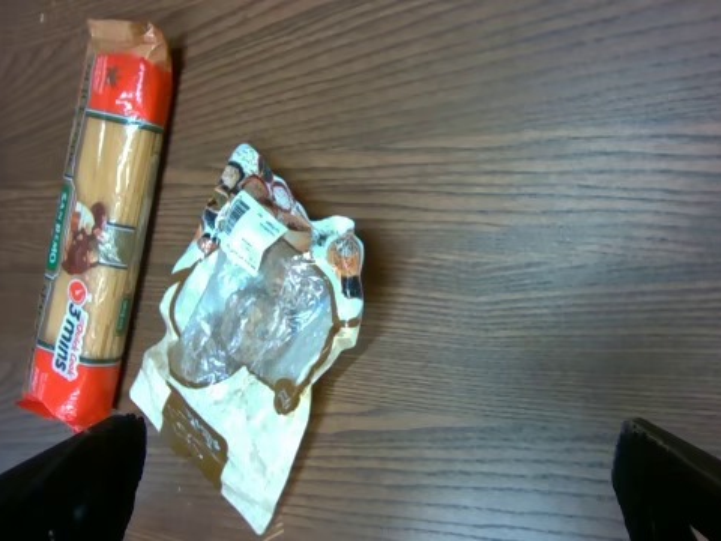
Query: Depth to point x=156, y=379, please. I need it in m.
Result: 0.363 m
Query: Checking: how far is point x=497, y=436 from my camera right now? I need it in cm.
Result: 27.5 cm
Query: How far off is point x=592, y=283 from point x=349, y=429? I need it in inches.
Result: 6.8 in
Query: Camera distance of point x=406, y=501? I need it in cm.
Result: 29.9 cm
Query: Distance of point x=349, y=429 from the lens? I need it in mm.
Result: 315 mm
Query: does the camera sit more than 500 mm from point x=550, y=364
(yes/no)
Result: no
